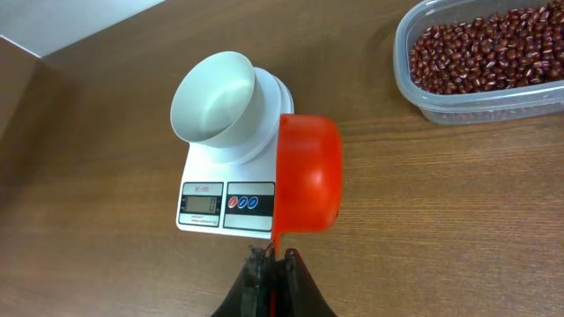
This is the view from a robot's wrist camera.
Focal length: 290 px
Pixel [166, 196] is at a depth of 0.43 m.
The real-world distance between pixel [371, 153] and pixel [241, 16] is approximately 0.35 m.
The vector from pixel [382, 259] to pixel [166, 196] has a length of 0.31 m.
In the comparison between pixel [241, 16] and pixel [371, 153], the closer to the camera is pixel [371, 153].
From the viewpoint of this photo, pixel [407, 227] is 0.27 m away.
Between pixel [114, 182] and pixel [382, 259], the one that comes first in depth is pixel [382, 259].
